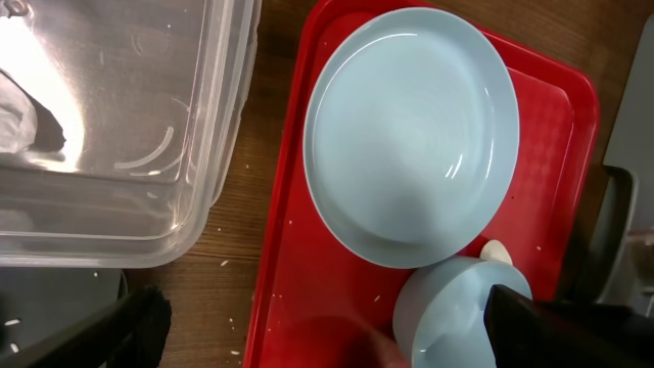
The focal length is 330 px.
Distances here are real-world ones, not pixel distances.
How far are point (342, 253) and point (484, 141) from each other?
0.150 m

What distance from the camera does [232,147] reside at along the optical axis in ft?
0.695

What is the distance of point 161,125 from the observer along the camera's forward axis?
19.3cm

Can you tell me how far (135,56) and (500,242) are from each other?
1.035 feet

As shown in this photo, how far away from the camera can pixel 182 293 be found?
21.7cm

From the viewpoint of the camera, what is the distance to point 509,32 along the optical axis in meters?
0.276

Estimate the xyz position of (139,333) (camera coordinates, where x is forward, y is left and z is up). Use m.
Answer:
(0.082, 0.047, -0.037)

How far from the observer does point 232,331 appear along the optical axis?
0.234 m

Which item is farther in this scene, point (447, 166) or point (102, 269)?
point (447, 166)

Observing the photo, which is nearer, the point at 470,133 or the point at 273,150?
the point at 273,150

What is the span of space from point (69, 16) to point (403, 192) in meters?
0.232

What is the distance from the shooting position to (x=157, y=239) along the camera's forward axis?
0.204 m

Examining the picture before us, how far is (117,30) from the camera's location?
0.583ft

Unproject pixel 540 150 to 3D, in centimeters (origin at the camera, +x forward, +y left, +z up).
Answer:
(30.8, -19.9, 3.2)

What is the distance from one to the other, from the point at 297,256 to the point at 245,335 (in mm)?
69

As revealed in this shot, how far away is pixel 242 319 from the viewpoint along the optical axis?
0.770ft

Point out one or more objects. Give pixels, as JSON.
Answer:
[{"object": "clear tub", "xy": [124, 123]}]
